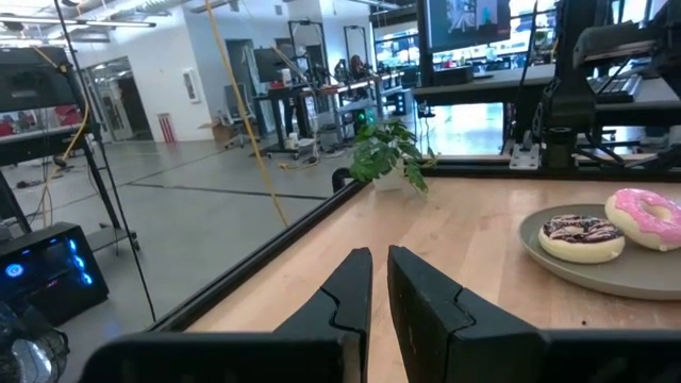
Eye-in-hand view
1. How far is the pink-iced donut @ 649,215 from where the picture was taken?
0.39m
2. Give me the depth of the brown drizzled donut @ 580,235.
0.39m
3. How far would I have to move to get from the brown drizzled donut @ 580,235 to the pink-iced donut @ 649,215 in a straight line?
0.08m
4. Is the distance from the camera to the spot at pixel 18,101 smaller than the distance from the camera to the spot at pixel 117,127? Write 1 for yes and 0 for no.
1
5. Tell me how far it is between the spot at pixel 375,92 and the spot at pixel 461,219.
4.28m
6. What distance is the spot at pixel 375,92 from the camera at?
4.57m
